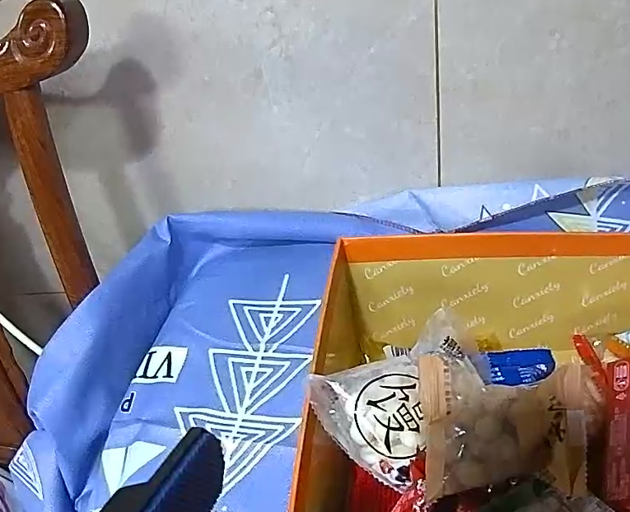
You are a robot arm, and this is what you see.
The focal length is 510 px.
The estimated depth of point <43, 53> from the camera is 311 mm.
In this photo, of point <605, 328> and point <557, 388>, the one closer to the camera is point <557, 388>.
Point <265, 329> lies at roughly 442 mm from the camera.
